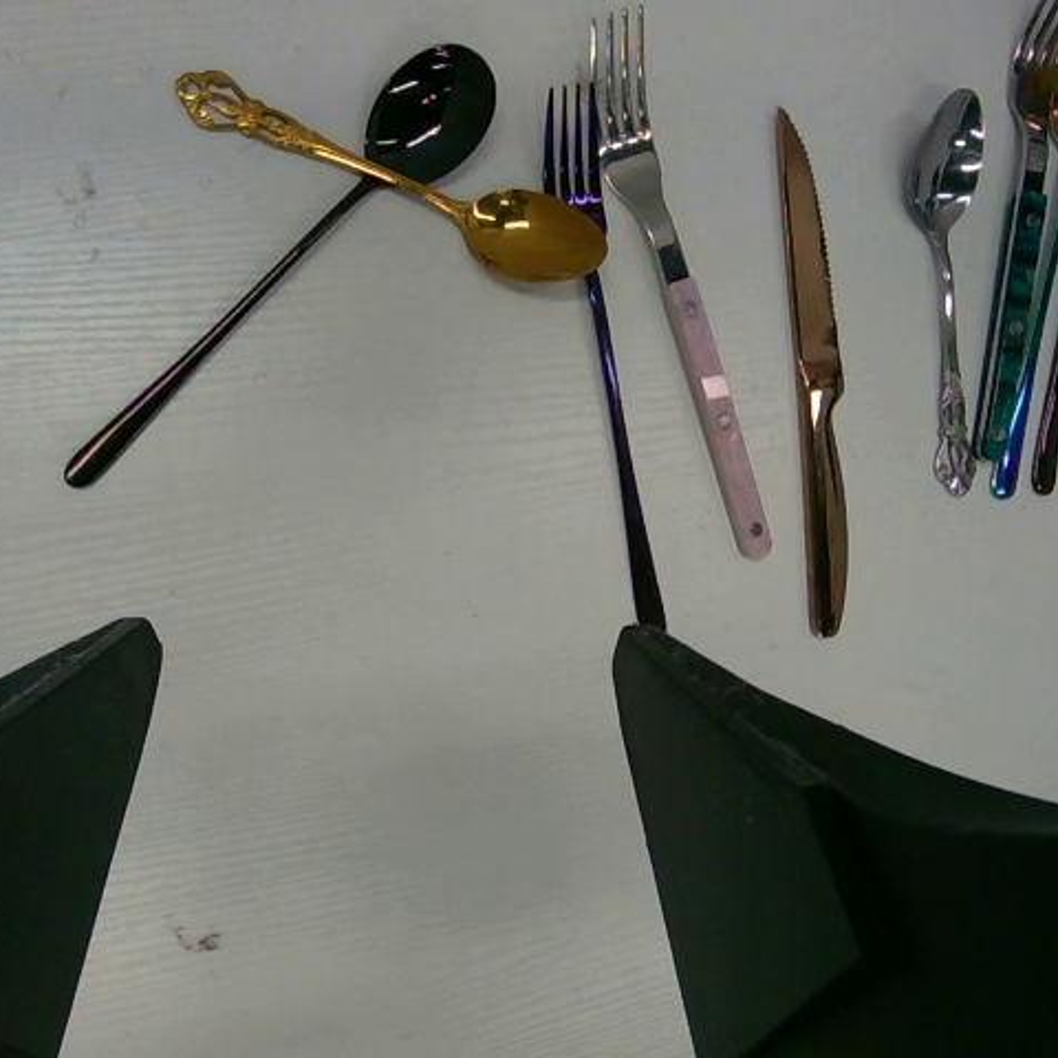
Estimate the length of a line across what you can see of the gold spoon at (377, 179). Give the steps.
Physical size ≈ 15.8 cm
Edges: (185, 107), (600, 263)
Size in the image = √((600 − 185)² + (263 − 107)²) = 443 px
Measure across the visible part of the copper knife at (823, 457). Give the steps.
Physical size ≈ 20.1 cm
Edges: (802, 143), (835, 633)
Size in the image = √((835 − 802)² + (633 − 143)²) = 491 px
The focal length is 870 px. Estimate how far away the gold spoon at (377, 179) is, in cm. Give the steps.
Distance = focal length × physical size / size in the image = 870 × 15.8 / 443 = 31.0 cm
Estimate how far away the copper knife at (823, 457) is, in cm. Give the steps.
Distance = focal length × physical size / size in the image = 870 × 20.1 / 491 = 35.6 cm
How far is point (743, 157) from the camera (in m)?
0.34
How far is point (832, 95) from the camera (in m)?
0.35
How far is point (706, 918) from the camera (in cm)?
10.5
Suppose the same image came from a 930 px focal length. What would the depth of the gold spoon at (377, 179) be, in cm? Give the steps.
Distance = focal length × physical size / size in the image = 930 × 15.8 / 443 = 33.2 cm
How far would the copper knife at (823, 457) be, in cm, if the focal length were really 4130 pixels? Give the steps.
Distance = focal length × physical size / size in the image = 4130 × 20.1 / 491 = 169.1 cm
